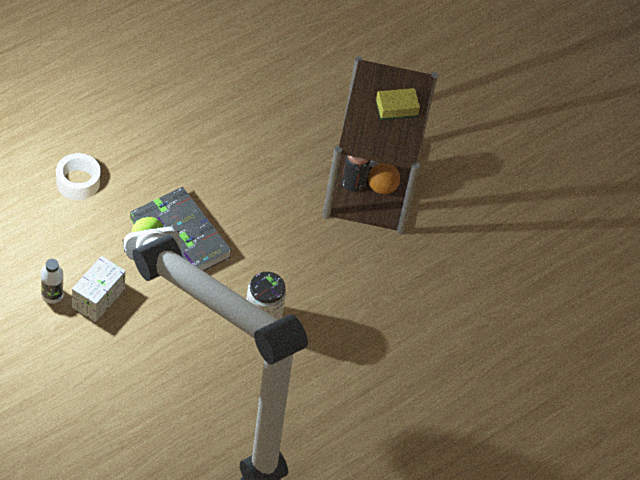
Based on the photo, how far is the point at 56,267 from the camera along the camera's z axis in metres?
4.783

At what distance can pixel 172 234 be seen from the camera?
450.1cm

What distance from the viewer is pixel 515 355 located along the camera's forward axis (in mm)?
4923

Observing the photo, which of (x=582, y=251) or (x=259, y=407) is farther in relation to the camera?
(x=582, y=251)

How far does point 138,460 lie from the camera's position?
4.666m

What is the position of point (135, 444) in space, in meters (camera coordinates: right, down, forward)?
(-0.410, 0.455, 4.688)

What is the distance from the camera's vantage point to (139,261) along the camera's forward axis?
437.7 centimetres

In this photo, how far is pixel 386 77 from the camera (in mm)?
5015

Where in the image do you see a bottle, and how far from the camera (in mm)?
(52, 282), 4804 mm

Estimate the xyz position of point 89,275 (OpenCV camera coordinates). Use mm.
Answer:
(-529, 81, 4835)

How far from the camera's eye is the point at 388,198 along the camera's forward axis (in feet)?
16.814

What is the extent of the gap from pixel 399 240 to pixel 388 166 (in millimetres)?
181

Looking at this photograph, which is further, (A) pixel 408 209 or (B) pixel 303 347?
(A) pixel 408 209

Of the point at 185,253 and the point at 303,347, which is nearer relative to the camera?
the point at 303,347

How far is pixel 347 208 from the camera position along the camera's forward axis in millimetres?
5095

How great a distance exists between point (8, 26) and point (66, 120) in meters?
0.333

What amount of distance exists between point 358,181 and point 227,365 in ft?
1.920

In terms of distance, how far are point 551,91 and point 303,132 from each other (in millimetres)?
662
